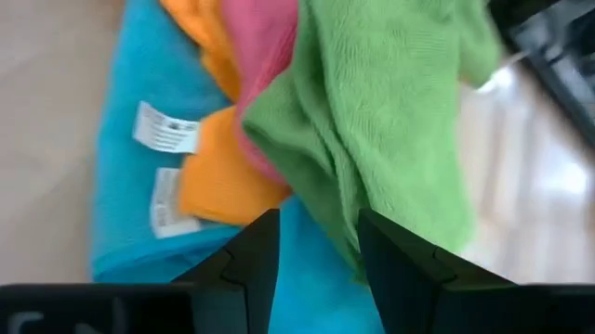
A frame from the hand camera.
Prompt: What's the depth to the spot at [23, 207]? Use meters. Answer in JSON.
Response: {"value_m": 0.135}

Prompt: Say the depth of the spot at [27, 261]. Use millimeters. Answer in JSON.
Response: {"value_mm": 131}

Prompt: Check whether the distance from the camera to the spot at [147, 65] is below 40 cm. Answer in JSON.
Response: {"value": true}

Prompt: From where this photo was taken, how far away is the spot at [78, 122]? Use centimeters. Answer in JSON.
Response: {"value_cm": 15.4}

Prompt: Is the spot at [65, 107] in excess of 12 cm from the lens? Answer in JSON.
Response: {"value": true}

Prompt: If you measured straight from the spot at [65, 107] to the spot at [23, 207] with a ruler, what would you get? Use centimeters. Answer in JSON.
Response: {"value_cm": 5.3}

